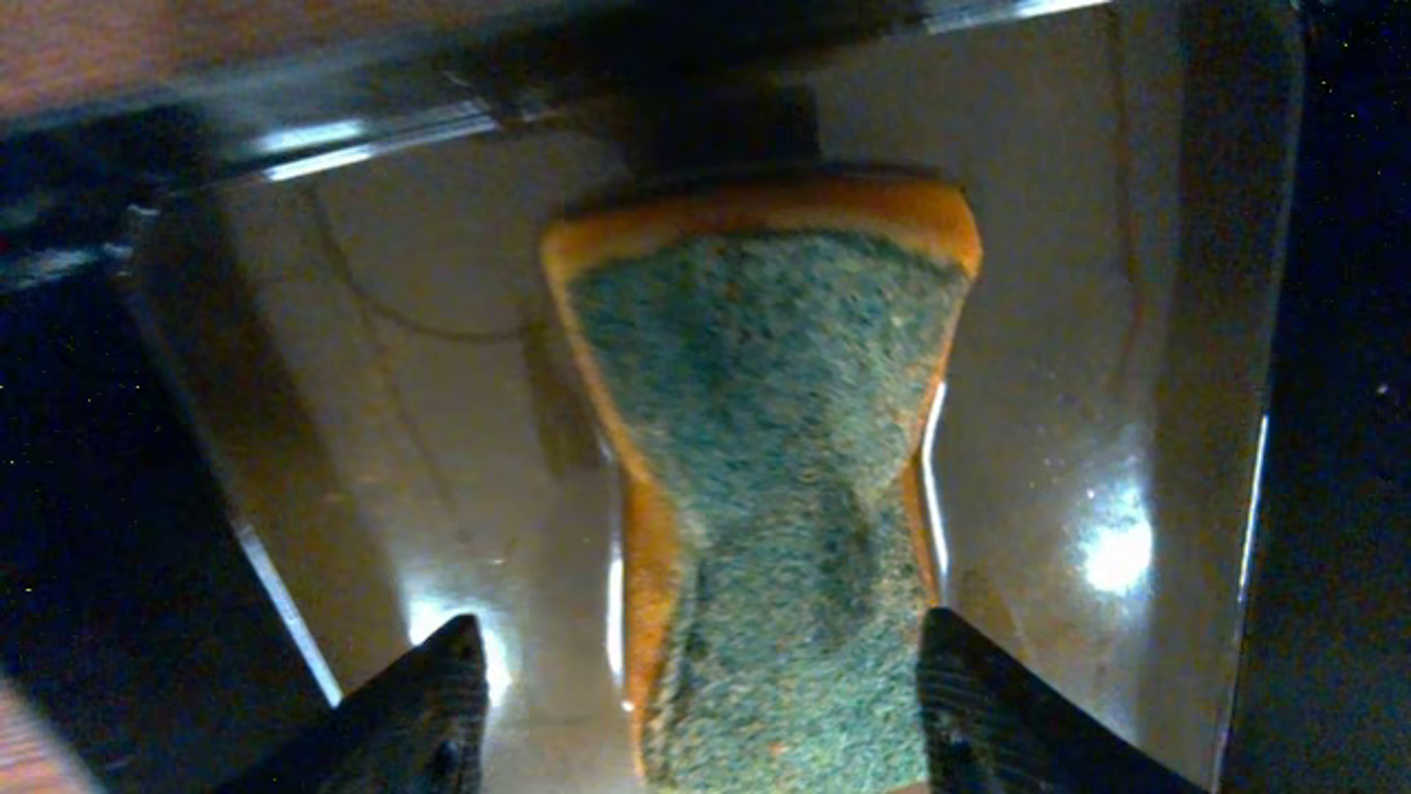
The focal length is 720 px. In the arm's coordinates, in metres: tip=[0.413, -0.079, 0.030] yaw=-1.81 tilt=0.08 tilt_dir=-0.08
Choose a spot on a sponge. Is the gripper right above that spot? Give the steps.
Sponge: at (770, 442)
Going straight down, the gripper lands at: (704, 574)
Gap right in the image: about 0.009 m
Gap up in the image: about 0.022 m
Image right, in the arm's axes = (cos(yaw), sin(yaw)) = (cos(-1.81), sin(-1.81)) = (-0.237, -0.972)
Image up, in the arm's axes = (-sin(yaw), cos(yaw)) = (0.972, -0.237)
Move = gap right * image right + gap up * image up = 0.009 * (-0.237, -0.972) + 0.022 * (0.972, -0.237) = (0.019, -0.014) m
New position = tip + move = (0.413, -0.079) + (0.019, -0.014) = (0.432, -0.093) m
Length of the move = sqrt(0.019^2 + (-0.014)^2) = 0.024 m
Lined up (within 0.02 m)? 0.024 >= 0.02, so no
